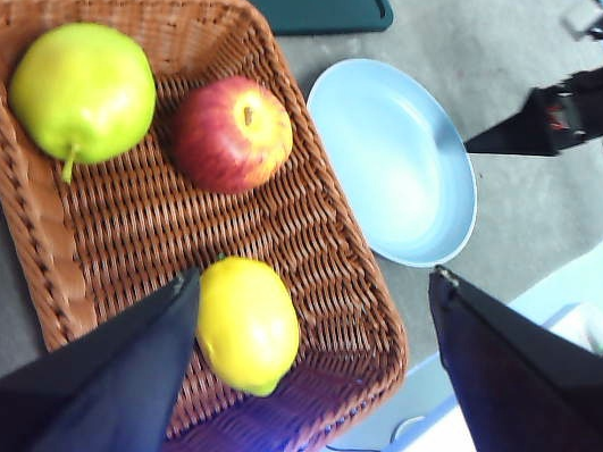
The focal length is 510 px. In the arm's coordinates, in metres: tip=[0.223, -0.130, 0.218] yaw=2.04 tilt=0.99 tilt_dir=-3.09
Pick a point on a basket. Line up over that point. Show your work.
Basket: at (11, 169)
Where the gripper would land: (118, 387)
Gap right in the image ~ -0.080 m
Gap up in the image ~ 0.082 m
Image right, in the arm's axes = (cos(yaw), sin(yaw)) = (cos(2.04), sin(2.04)) = (-0.452, 0.892)
Image up, in the arm's axes = (-sin(yaw), cos(yaw)) = (-0.892, -0.452)
Move = gap right * image right + gap up * image up = -0.080 * (-0.452, 0.892) + 0.082 * (-0.892, -0.452) = (-0.037, -0.108) m
Target = tip + move = (0.223, -0.130) + (-0.037, -0.108) = (0.186, -0.238) m
Distance to move = sqrt((-0.037)**2 + (-0.108)**2) = 0.114 m
Lined up before the move (within 0.02 m)? 0.114 >= 0.02, so no
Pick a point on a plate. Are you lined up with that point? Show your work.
Plate: at (392, 162)
Where the gripper would land: (118, 387)
Gap right in the image ~ 0.213 m
Gap up in the image ~ 0.213 m
Image right, in the arm's axes = (cos(yaw), sin(yaw)) = (cos(2.04), sin(2.04)) = (-0.452, 0.892)
Image up, in the arm's axes = (-sin(yaw), cos(yaw)) = (-0.892, -0.452)
Move = gap right * image right + gap up * image up = 0.213 * (-0.452, 0.892) + 0.213 * (-0.892, -0.452) = (-0.286, 0.094) m
Target = tip + move = (0.223, -0.130) + (-0.286, 0.094) = (-0.063, -0.036) m
Distance to move = sqrt((-0.286)**2 + 0.094**2) = 0.301 m
Lined up (within 0.02 m)? 0.301 >= 0.02, so no
